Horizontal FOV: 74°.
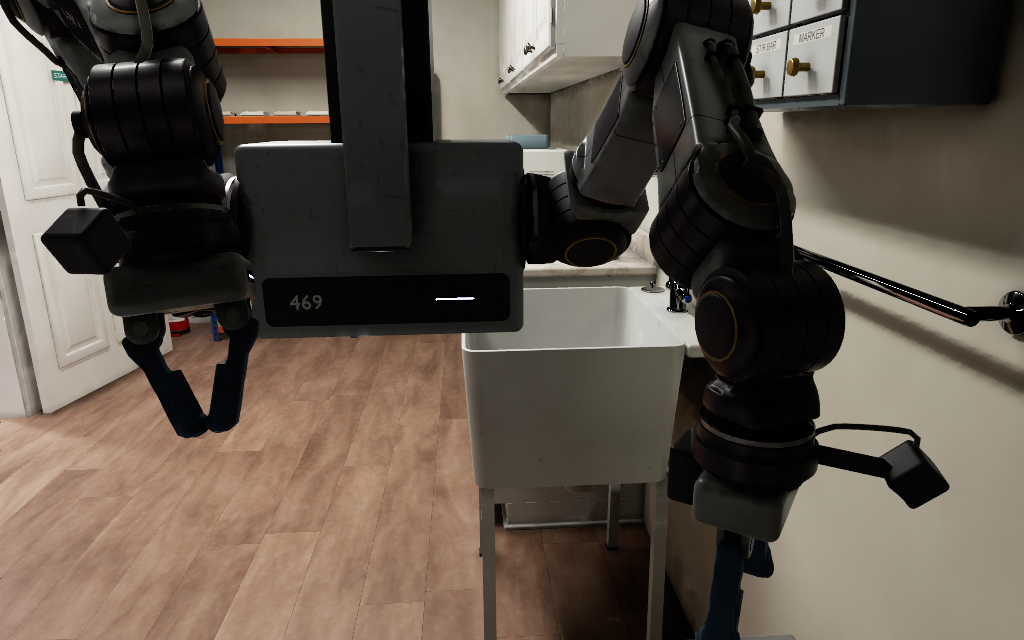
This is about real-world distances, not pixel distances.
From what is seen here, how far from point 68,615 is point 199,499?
2.048 ft

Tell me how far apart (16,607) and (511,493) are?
1.47 meters

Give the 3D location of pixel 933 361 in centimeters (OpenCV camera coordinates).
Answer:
(53.2, 5.2, 86.5)

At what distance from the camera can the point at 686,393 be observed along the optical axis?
185.4 centimetres

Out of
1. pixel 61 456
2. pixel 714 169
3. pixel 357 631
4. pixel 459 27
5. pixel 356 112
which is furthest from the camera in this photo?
pixel 459 27

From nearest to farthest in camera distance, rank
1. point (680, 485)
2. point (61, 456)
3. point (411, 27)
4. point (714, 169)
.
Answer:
point (714, 169) < point (680, 485) < point (411, 27) < point (61, 456)

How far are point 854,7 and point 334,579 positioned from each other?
196.5 centimetres

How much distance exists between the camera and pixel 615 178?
0.66 meters

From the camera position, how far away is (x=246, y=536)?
2289mm

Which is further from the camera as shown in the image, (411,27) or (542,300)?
(542,300)

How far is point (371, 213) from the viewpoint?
675 mm

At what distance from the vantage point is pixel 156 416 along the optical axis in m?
3.24

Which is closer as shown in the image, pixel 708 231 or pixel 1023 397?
pixel 708 231

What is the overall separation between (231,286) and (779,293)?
0.978 ft

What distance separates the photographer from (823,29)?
0.77 metres

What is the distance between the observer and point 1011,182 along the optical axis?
73.4 centimetres

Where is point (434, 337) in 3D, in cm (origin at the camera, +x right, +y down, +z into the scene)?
(-49.9, 11.3, 440.7)

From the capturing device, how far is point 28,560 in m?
2.17

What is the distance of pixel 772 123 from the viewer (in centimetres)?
129.8

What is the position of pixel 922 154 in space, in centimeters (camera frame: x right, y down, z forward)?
(52.5, -21.2, 87.6)

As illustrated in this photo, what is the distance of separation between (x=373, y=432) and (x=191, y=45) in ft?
9.01

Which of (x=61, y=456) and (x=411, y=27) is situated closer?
(x=411, y=27)

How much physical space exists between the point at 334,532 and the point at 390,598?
0.42 meters
